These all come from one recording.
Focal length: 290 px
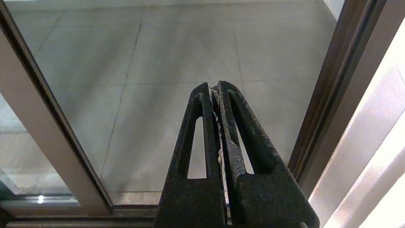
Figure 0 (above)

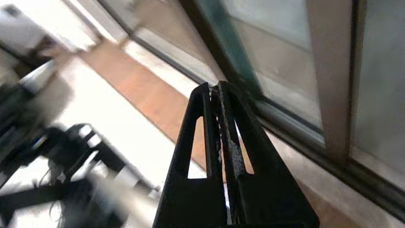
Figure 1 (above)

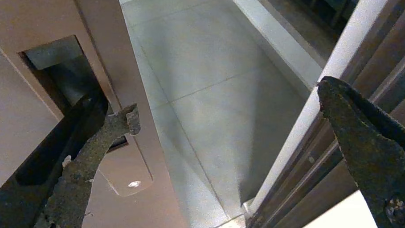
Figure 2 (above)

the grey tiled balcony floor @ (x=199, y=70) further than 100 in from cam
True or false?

false

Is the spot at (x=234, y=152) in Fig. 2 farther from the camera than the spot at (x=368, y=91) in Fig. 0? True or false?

true

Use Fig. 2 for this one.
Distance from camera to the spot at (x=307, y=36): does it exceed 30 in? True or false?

true

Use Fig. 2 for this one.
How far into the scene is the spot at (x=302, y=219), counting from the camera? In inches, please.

23.8 in

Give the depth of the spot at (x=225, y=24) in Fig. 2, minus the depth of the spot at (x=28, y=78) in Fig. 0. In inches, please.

42.8 in

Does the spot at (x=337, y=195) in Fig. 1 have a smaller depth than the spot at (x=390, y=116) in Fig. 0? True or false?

false

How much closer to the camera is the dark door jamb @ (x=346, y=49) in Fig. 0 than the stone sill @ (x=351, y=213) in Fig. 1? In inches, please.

23.3 in

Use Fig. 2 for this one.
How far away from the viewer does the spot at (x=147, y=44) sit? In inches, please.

61.4 in

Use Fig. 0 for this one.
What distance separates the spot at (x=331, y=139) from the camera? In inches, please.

22.9 in

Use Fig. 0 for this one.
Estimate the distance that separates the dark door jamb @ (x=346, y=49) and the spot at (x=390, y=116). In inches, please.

5.2 in

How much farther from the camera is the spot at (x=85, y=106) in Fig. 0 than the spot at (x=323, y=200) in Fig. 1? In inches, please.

9.9 in

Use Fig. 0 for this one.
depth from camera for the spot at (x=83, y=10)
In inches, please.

76.9 in

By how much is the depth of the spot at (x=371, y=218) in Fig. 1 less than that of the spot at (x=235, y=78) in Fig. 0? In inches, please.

17.5 in

